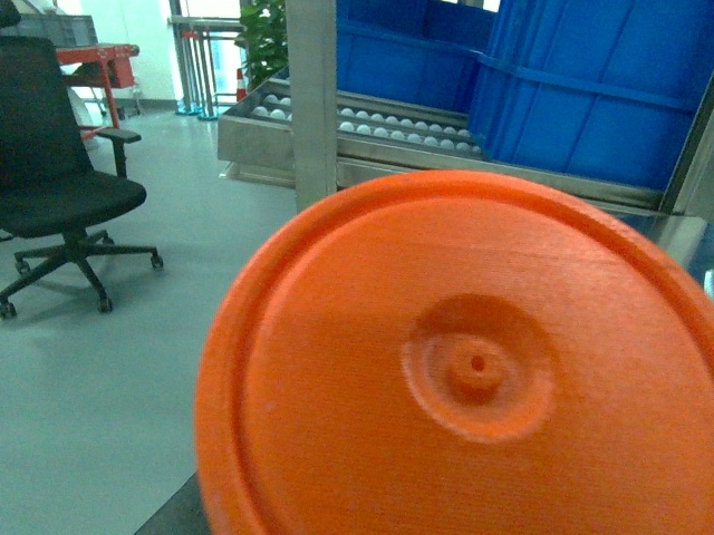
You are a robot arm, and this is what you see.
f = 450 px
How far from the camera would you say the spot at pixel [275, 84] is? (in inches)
That's 43.1 inches.
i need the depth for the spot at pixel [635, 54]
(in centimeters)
I'd say 71.7 centimeters.
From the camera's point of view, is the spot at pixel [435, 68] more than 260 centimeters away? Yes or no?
no
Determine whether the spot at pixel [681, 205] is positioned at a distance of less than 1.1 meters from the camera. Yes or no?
yes
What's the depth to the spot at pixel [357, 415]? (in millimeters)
About 71 millimeters from the camera.
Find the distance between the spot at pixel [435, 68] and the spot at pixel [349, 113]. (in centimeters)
It comes to 28.5 centimeters.
